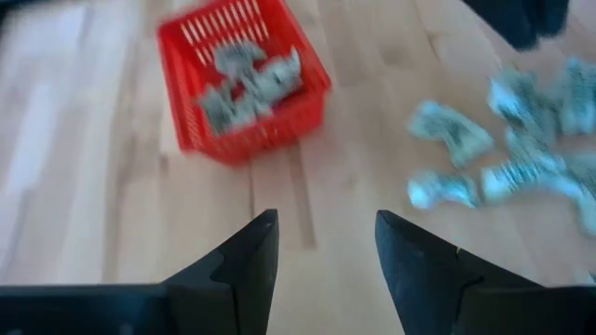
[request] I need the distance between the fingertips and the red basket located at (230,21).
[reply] 250 millimetres
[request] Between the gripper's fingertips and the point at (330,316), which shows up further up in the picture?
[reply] the gripper's fingertips
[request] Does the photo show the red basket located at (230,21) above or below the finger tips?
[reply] above
